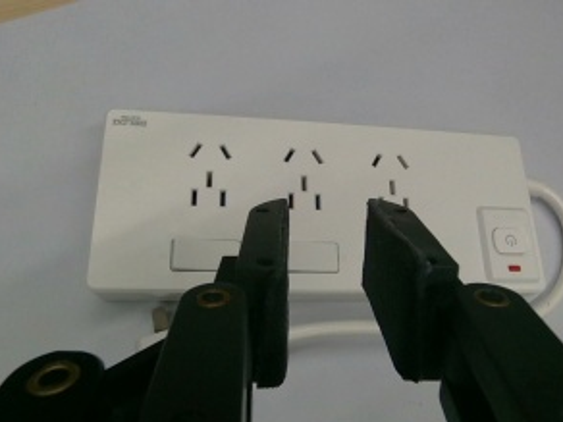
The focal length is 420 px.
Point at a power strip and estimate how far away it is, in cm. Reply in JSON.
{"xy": [191, 168], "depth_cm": 19.2}
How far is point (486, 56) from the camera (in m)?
0.27
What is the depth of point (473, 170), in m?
0.21
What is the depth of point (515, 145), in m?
0.22
